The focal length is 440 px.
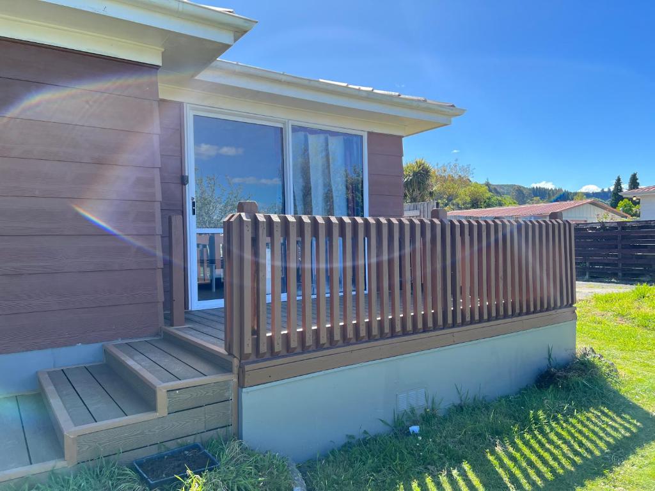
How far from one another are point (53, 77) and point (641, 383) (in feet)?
17.5

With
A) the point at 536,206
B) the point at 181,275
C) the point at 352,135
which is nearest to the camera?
the point at 181,275

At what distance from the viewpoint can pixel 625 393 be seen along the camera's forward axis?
3.79 meters

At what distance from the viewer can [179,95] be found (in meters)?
3.92

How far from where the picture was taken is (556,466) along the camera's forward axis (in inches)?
104

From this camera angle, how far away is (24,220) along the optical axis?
275cm

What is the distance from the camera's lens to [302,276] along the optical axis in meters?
2.59

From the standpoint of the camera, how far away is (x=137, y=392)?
7.99 ft

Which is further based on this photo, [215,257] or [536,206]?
[536,206]

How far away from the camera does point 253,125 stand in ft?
14.4

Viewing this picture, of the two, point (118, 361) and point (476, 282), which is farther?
point (476, 282)

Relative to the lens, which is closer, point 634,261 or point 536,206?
point 634,261

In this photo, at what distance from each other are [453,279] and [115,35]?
2.99 m

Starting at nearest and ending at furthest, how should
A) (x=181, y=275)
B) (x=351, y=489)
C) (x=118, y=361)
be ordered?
(x=351, y=489), (x=118, y=361), (x=181, y=275)

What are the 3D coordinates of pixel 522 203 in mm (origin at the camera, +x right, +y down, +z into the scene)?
(32543, -6977, 73188)

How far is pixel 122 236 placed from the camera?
311cm

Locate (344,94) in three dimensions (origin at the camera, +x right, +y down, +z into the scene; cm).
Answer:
(17, -151, 441)

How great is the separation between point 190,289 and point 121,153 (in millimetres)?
1411

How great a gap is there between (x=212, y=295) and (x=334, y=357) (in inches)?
74.3

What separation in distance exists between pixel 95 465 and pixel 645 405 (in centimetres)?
397

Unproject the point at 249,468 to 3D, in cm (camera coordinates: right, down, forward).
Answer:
(-36, 103, 204)

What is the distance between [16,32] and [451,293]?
11.3 feet

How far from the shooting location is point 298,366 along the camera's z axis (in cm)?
258
